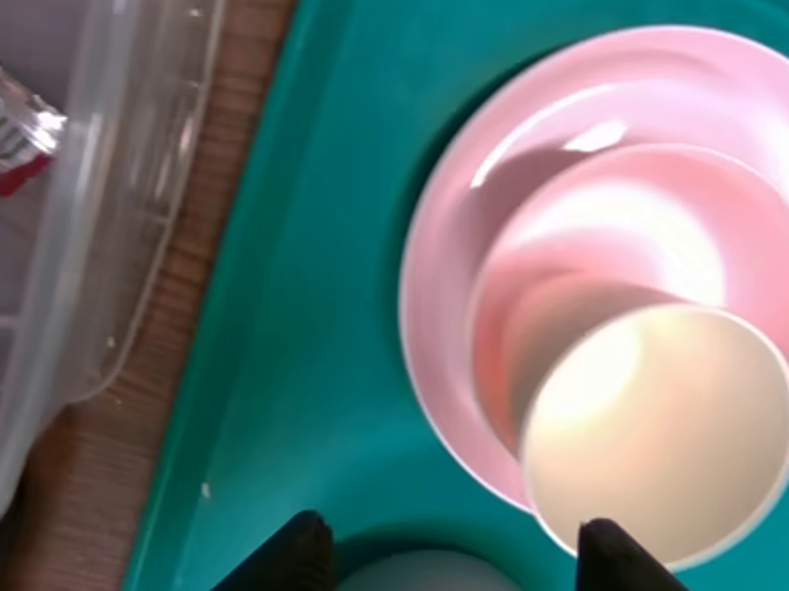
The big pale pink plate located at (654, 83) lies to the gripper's right.
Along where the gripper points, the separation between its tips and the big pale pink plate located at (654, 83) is 6.7 inches.
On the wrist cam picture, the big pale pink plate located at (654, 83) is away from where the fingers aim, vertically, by 1.7 inches up.
